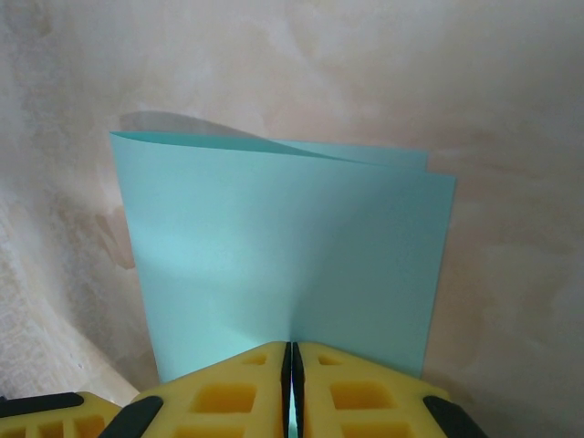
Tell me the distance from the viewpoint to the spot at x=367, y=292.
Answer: It's roughly 3.0 inches from the lens.
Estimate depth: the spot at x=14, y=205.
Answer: The camera is 7.7 inches from the spot at x=14, y=205.
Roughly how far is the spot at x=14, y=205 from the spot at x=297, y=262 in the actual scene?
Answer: That's roughly 7.5 inches.
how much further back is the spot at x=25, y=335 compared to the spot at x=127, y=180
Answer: Estimated 6.0 inches.
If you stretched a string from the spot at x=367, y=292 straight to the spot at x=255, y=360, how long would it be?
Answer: That's roughly 1.2 inches.
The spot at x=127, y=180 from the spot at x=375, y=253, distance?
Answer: Just about 3.4 inches.
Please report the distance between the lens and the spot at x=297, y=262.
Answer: Around 3.3 inches.
